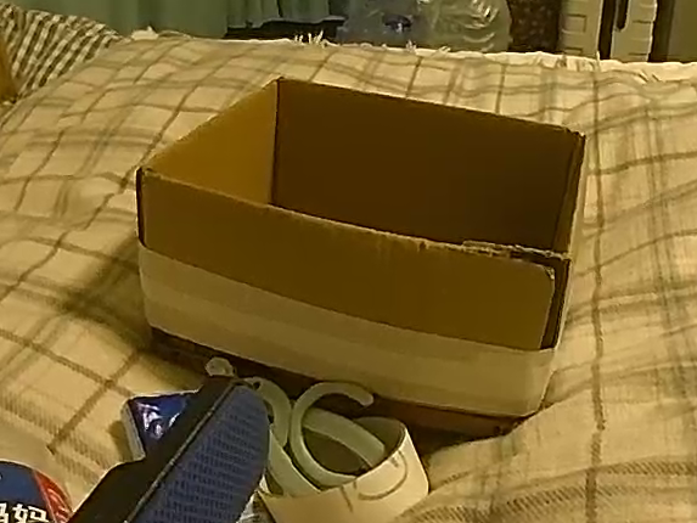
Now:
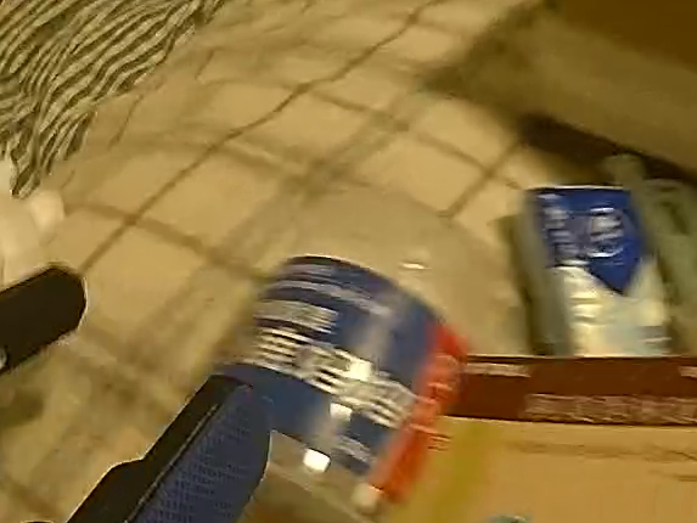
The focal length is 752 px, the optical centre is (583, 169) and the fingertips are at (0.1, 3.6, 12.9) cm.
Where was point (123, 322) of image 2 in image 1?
out of view
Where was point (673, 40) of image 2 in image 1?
[233, 261]
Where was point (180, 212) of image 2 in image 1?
out of view
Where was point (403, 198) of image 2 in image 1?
[34, 414]
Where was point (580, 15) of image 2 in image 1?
[163, 246]
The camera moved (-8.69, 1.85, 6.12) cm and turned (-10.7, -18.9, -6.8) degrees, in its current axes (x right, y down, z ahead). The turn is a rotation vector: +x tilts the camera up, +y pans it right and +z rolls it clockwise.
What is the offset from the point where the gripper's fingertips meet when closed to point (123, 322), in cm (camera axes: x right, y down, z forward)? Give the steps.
Same point in image 1: out of view, so can't triangulate
Depth by eye ≈ 20.6 cm
Right of the camera ≈ -14.8 cm
Down from the camera ≈ 5.0 cm
From the fingertips = (right, down, depth) - fingertips = (-14.8, 5.0, 20.6) - (0.1, 3.6, 12.9) = (-14.9, 1.4, 7.7) cm
Between the fingers? no
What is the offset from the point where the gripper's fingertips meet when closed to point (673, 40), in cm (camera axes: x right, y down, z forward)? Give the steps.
Same point in image 1: (233, 261)
Lens distortion: too large to triangulate
Depth by eye ≈ 30.4 cm
Right of the camera = (x - centre x) * depth / focal length = (673 - 583) * 30.4 / 752 = 3.6 cm
Down from the camera = (y - centre y) * depth / focal length = (40 - 169) * 30.4 / 752 = -5.2 cm
From the fingertips = (right, down, depth) - fingertips = (3.6, -5.2, 30.4) - (0.1, 3.6, 12.9) = (3.5, -8.8, 17.5) cm
Between the fingers? no
